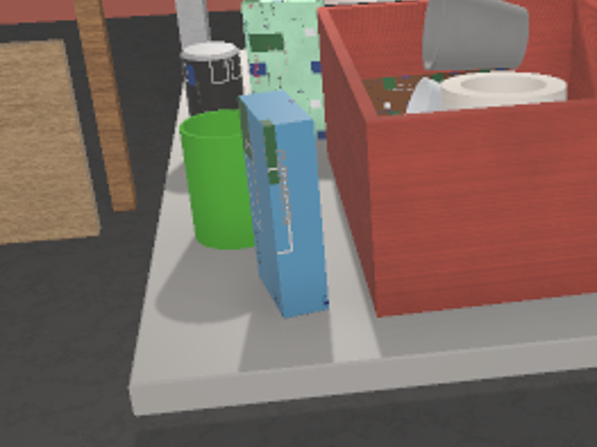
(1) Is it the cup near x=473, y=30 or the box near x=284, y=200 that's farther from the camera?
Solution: the cup
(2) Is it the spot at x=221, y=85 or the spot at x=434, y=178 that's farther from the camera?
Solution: the spot at x=221, y=85
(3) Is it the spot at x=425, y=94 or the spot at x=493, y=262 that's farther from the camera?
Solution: the spot at x=425, y=94
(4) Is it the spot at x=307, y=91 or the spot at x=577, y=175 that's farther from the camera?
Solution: the spot at x=307, y=91
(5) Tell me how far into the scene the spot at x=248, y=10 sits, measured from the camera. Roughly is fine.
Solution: around 122 centimetres
